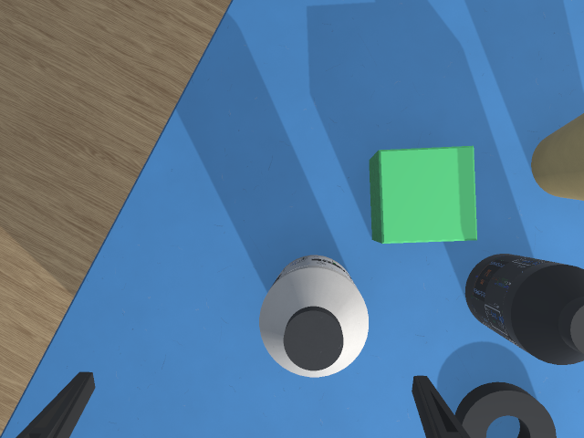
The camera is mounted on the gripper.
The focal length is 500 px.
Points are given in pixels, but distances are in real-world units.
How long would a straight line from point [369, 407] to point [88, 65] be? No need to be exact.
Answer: 46 inches
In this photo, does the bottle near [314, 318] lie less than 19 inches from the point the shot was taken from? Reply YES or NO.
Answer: YES
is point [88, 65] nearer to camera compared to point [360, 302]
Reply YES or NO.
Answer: NO
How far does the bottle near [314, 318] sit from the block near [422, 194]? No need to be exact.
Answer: 5 inches
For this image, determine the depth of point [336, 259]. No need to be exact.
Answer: 15 inches
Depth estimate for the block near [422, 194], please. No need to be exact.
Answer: 13 inches
